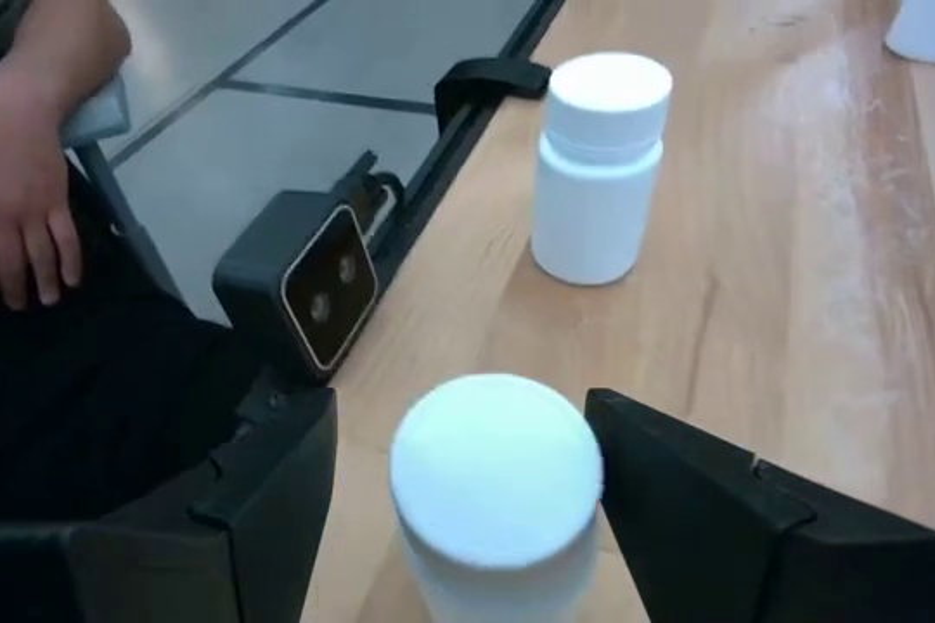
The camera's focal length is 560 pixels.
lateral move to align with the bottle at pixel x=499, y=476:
0.5 cm right
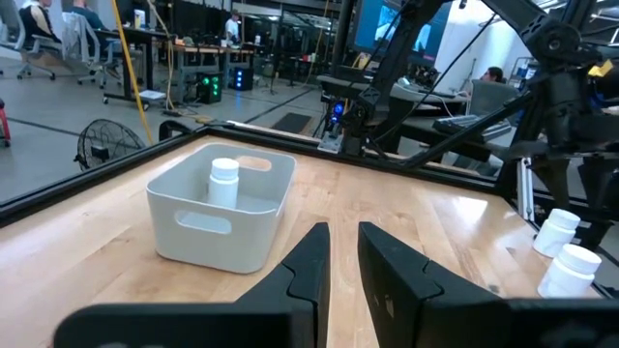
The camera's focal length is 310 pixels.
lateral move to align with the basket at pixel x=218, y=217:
10.5 cm left
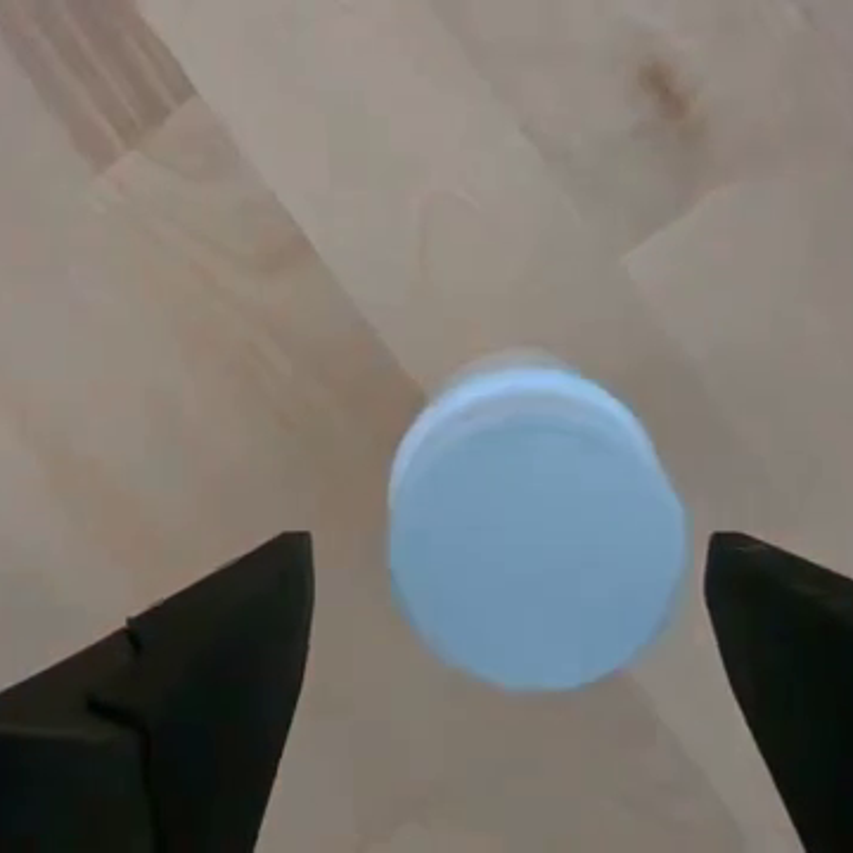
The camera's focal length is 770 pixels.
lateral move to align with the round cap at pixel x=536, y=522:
0.2 cm right
